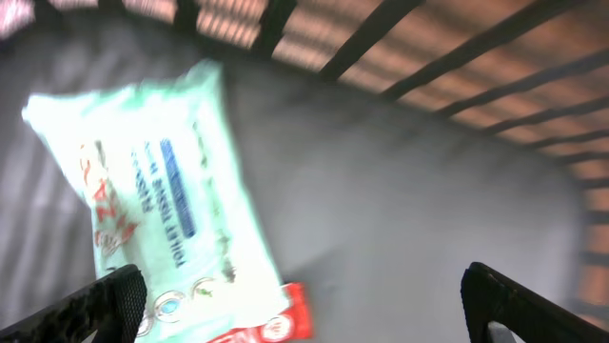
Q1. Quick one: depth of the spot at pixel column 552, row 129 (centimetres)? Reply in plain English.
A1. The depth of the spot at pixel column 552, row 129 is 16.7 cm.

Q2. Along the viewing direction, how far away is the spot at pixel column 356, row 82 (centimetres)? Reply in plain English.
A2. From where the picture was taken, the spot at pixel column 356, row 82 is about 16.2 cm away.

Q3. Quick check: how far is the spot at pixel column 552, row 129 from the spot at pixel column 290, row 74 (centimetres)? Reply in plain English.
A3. From the spot at pixel column 552, row 129 to the spot at pixel column 290, row 74 it is 14.6 cm.

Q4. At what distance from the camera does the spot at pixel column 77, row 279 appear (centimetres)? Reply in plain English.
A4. The spot at pixel column 77, row 279 sits 15.1 cm from the camera.

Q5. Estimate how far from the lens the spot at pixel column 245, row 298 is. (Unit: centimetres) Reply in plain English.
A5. The spot at pixel column 245, row 298 has a depth from the camera of 15.9 cm.

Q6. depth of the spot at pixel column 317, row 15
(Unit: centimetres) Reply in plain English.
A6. Measured from the camera, the spot at pixel column 317, row 15 is 11.7 cm away.

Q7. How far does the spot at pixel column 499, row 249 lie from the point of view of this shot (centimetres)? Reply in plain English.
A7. In camera coordinates, the spot at pixel column 499, row 249 has a depth of 21.2 cm.

